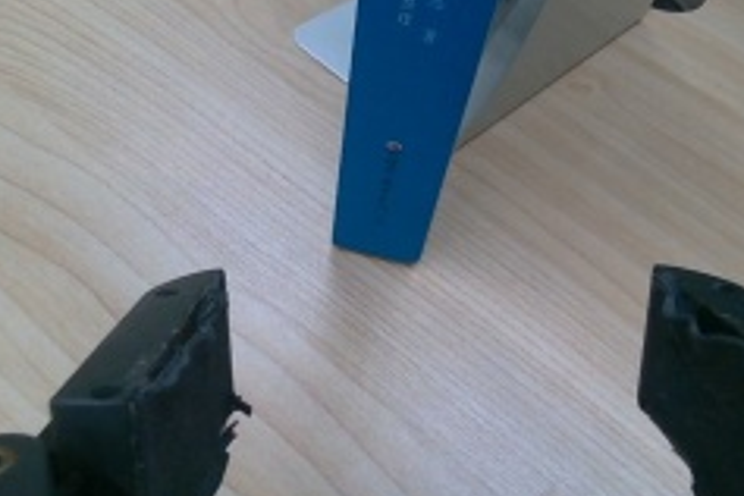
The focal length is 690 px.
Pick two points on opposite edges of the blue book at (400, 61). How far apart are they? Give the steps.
True span ≈ 2.8 cm
Edges: (352, 52), (475, 76)
Span in the image = √((475 − 352)² + (76 − 52)²) = 125 px
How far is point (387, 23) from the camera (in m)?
0.145
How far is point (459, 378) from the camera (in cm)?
19.5
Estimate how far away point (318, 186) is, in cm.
22.5
